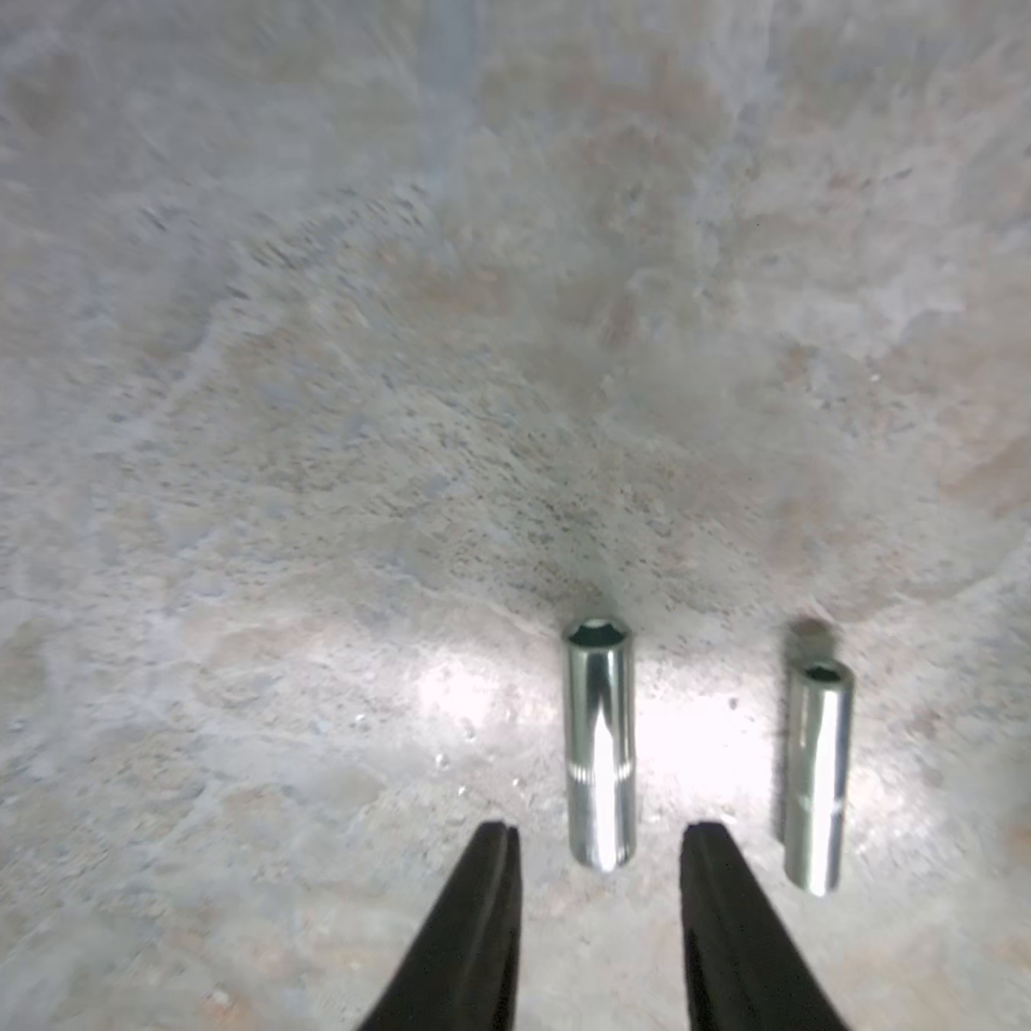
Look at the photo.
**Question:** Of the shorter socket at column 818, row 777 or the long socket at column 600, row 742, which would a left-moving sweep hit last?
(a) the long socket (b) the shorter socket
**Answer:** a

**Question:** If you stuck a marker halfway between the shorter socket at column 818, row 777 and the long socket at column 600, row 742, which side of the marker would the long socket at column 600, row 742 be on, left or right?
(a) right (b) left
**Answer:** b

